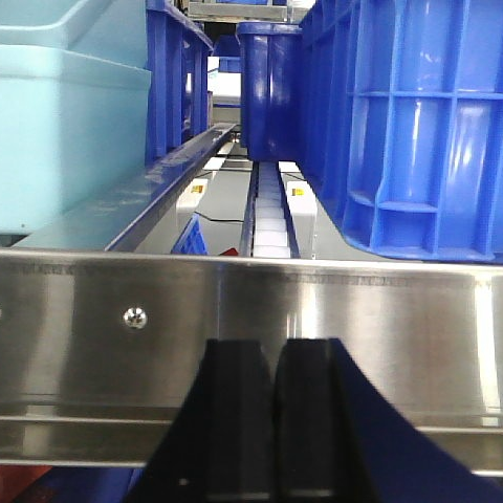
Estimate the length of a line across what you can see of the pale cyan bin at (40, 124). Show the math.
Actual span ≈ 9.6 cm
Edges: (38, 227), (43, 47)
Span in the image = √((43 - 38)² + (227 - 47)²) = 180 px
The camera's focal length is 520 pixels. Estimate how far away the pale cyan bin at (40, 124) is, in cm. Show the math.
Distance from the camera = focal length · actual span / span in the image = 520 · 9.6 / 180 = 27.7 cm
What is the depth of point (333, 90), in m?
0.374
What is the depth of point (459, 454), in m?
0.222
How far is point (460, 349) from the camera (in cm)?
21.4
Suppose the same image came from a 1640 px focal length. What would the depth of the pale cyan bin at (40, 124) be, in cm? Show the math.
Distance from the camera = focal length · actual span / span in the image = 1640 · 9.6 / 180 = 87.5 cm
